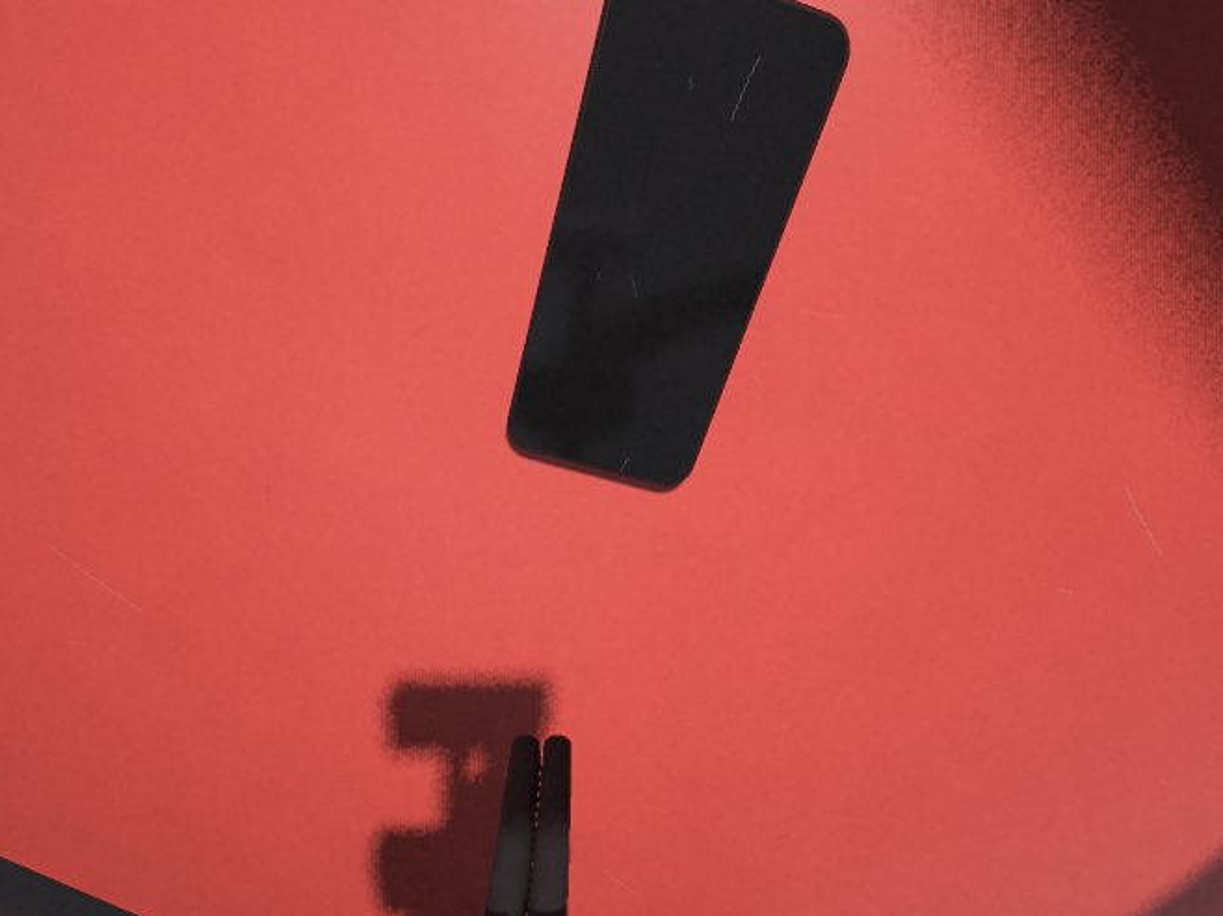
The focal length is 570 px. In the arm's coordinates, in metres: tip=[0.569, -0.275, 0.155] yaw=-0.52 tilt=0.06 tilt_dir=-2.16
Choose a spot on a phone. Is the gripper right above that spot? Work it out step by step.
Phone: at (670, 223)
Spot straight below the gripper: (562, 530)
Gap right in the image ≈ 0.037 m
Gap up in the image ≈ 0.118 m
Image right, in the arm's axes = (cos(yaw), sin(yaw)) = (cos(-0.52), sin(-0.52)) = (0.868, -0.497)
Image up, in the arm's axes = (-sin(yaw), cos(yaw)) = (0.497, 0.868)
Move = gap right · image right + gap up · image up = 0.037 · (0.868, -0.497) + 0.118 · (0.497, 0.868) = (0.091, 0.084) m
New position = tip + move = (0.569, -0.275) + (0.091, 0.084) = (0.660, -0.191) m
Distance to move = √(0.091² + 0.084²) = 0.124 m
Lined up (within 0.02 m)? 0.124 ≥ 0.02, so no
